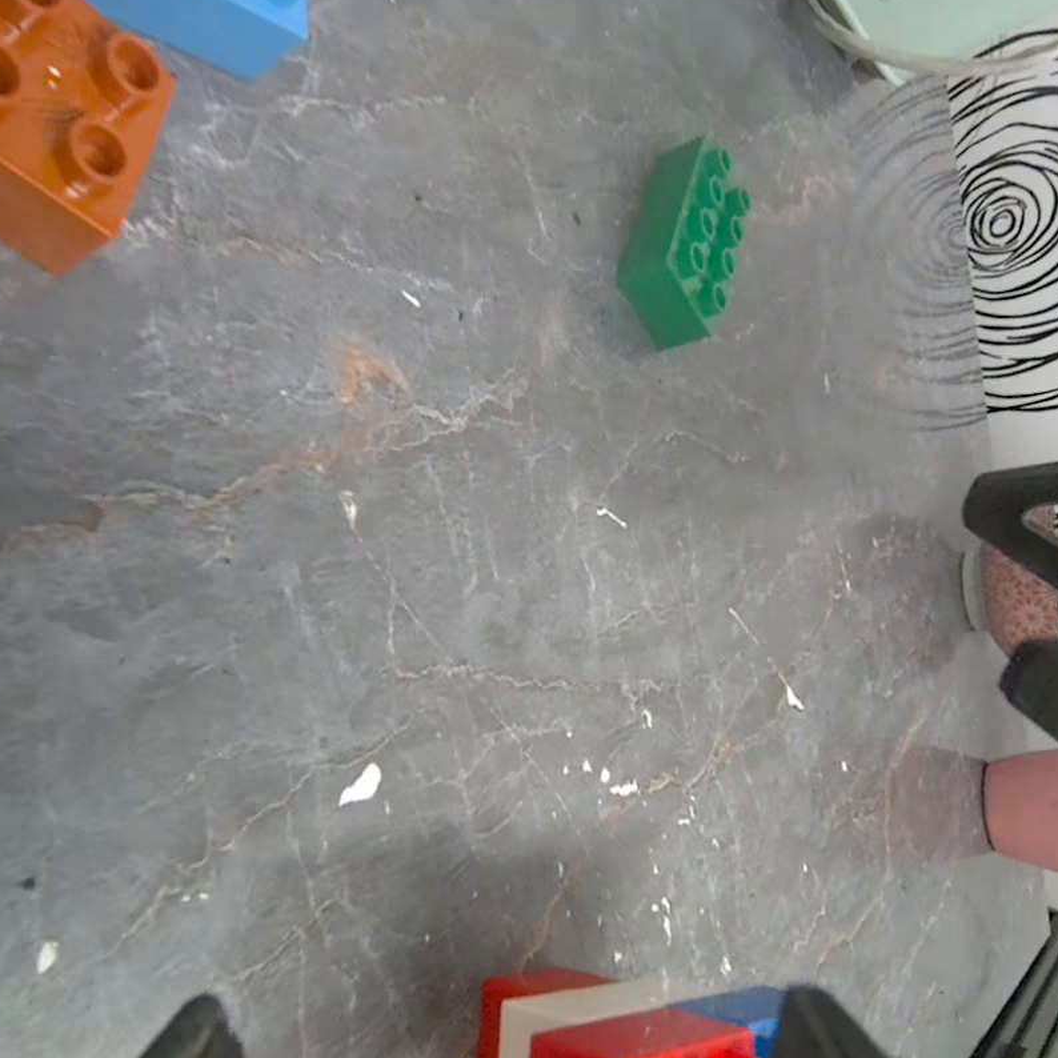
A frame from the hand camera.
1. Is the green brick @ 676,268 sitting left or right of the orange square brick @ 19,124 in the photo?
right
2. Does the green brick @ 676,268 measure narrower than 20 millimetres?
no
3. Imagine the robot picked up the orange square brick @ 19,124 and placed it at the green brick @ 676,268. Would it have moved the object closer to the camera or farther from the camera?
farther
